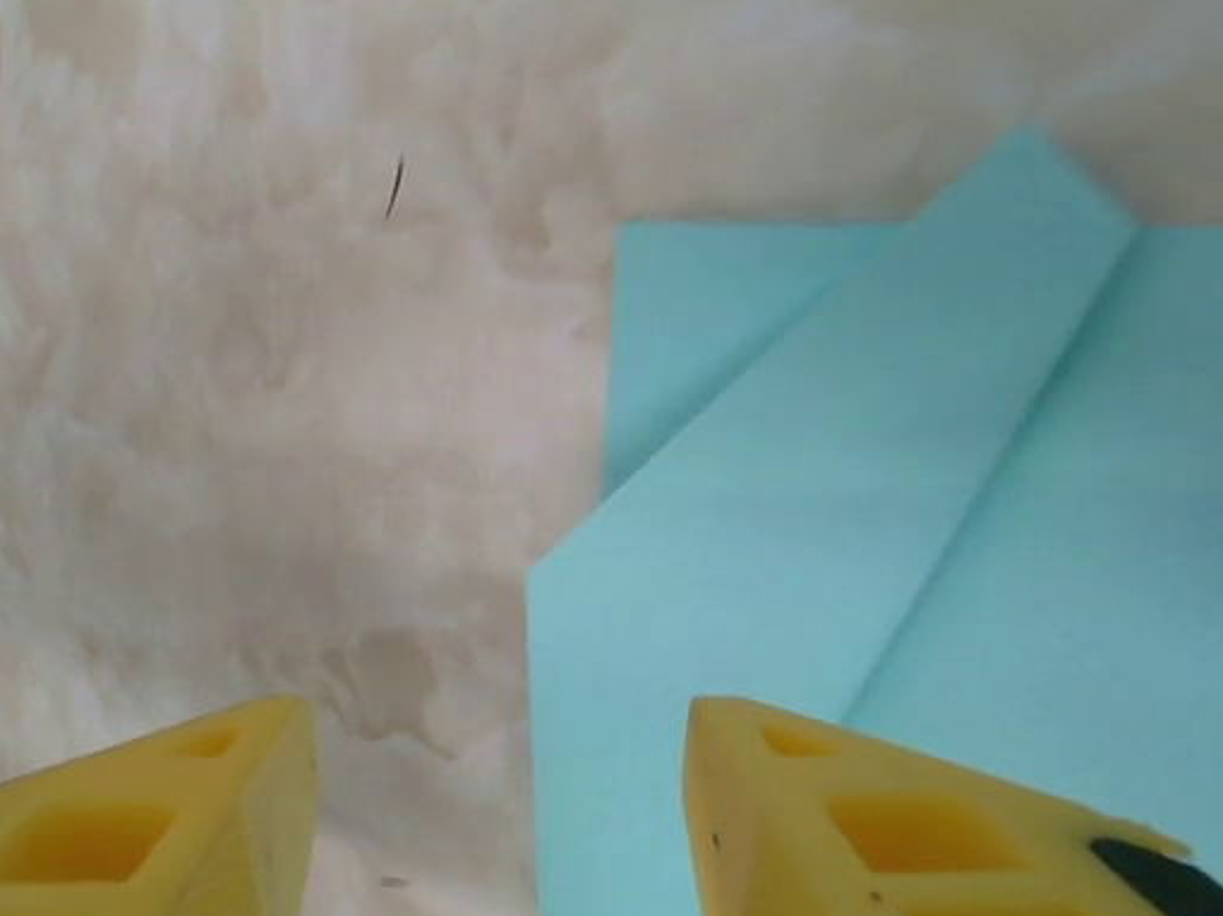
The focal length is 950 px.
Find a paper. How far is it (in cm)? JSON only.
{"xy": [761, 559], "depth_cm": 15.1}
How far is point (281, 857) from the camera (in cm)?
8.2
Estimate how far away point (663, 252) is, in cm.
15.9
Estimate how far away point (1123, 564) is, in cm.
11.9
